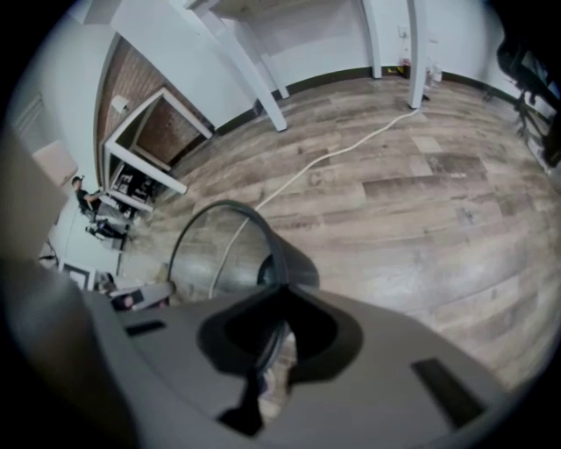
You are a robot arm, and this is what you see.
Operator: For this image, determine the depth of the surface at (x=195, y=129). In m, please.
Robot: 1.16
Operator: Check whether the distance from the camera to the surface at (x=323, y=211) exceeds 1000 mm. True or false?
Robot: false
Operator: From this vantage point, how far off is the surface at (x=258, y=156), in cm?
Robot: 68
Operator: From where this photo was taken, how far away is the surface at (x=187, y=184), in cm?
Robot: 103
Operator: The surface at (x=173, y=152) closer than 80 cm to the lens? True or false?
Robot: false
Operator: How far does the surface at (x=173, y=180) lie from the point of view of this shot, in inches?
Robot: 34
